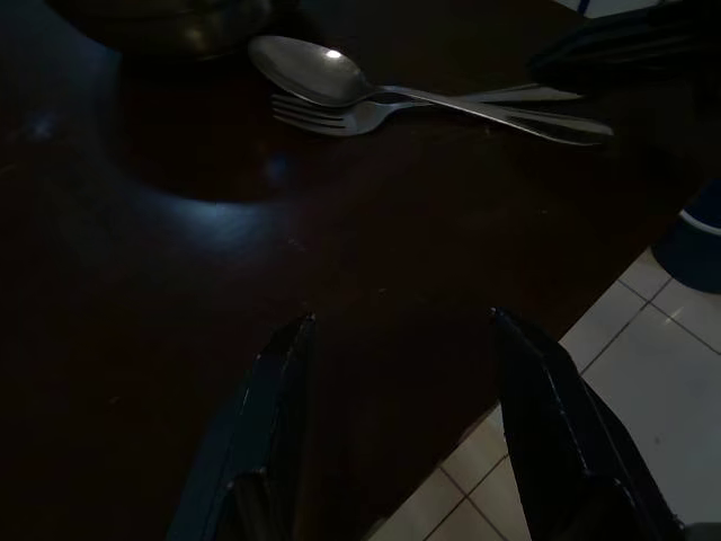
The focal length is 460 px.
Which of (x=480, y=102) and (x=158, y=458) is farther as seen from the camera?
(x=480, y=102)

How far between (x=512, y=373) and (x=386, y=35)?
0.24 m

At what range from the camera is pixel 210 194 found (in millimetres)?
212

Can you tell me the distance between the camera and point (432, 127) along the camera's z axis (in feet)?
0.76

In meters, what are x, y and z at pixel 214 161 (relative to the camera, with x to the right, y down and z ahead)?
(-0.072, -0.052, 0.223)

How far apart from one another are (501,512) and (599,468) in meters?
0.78

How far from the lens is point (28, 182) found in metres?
0.22

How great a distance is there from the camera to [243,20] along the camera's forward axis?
8.91 inches

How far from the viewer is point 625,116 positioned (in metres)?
0.23

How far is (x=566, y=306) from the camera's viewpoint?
0.582ft

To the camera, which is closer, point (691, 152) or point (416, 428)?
point (416, 428)

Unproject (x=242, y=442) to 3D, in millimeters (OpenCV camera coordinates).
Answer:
(-18, 26, 70)

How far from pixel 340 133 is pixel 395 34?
9.0 centimetres

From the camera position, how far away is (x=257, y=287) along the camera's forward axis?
7.29 inches

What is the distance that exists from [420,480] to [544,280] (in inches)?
3.60

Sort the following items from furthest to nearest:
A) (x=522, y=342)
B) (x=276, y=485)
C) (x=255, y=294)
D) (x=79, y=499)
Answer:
(x=255, y=294)
(x=79, y=499)
(x=522, y=342)
(x=276, y=485)

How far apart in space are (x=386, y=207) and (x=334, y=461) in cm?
10.7

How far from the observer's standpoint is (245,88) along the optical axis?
0.25m

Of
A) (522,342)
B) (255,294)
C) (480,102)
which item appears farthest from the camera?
(480,102)

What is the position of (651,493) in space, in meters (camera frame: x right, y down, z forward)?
(0.040, 0.031, 0.063)

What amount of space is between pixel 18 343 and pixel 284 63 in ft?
0.58

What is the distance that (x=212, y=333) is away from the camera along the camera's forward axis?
17.5cm
